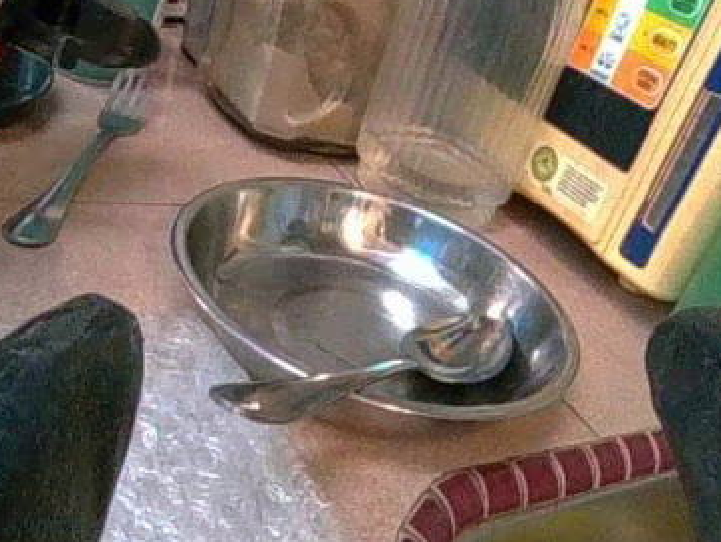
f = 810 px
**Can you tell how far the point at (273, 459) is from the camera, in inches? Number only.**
8.6

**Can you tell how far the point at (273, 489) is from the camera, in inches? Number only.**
8.3

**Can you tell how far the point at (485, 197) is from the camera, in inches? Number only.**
16.9

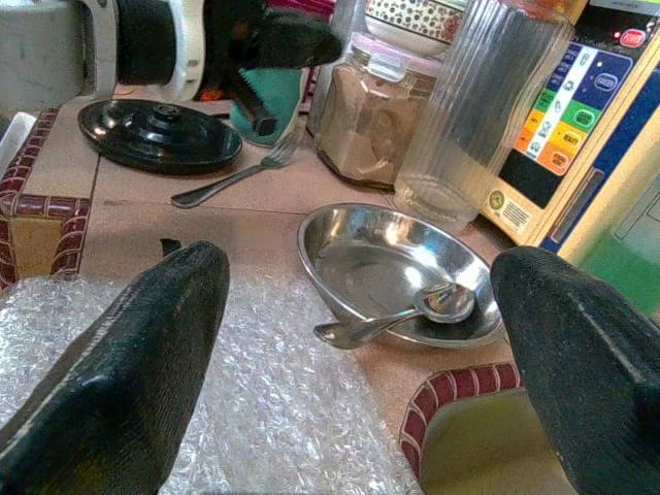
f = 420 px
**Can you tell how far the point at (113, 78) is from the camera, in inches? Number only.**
7.5

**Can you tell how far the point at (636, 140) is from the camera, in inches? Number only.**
11.9

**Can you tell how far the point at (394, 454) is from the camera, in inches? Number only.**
7.1

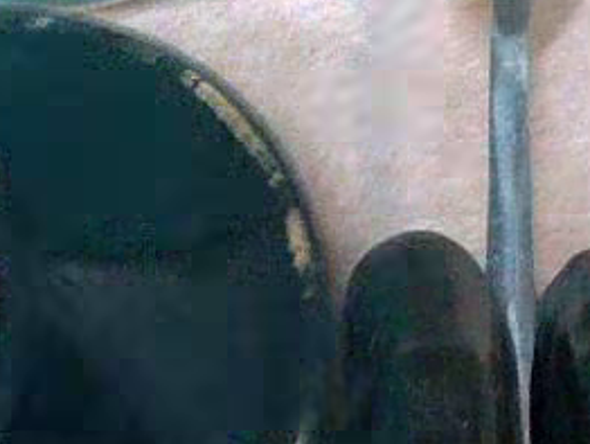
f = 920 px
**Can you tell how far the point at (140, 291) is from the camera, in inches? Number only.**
4.7

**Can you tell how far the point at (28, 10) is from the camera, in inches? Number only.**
6.7

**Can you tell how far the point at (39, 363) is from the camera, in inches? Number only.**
4.6

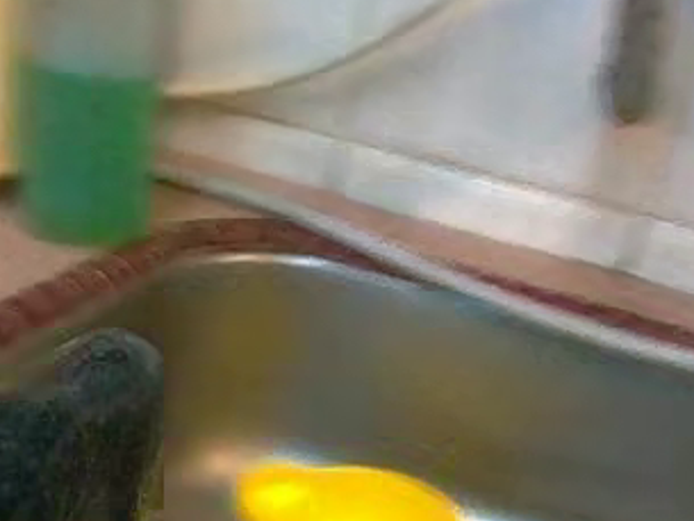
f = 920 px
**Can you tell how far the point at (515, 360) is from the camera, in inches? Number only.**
18.5

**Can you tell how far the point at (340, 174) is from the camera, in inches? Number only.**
22.5

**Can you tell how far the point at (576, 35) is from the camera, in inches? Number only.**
19.9

